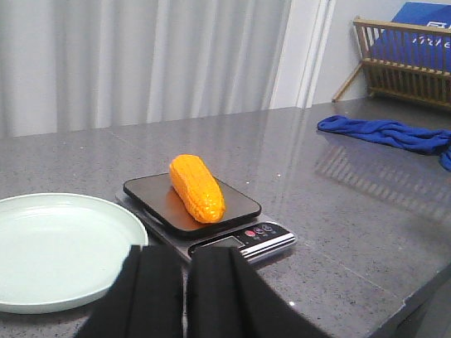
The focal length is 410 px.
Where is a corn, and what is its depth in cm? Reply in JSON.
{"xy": [196, 185], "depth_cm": 46.2}
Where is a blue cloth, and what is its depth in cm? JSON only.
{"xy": [390, 132], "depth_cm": 94.4}
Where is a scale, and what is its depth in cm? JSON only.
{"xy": [247, 229], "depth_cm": 46.7}
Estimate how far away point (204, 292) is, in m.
0.094
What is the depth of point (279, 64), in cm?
111.3
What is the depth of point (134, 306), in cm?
8.6
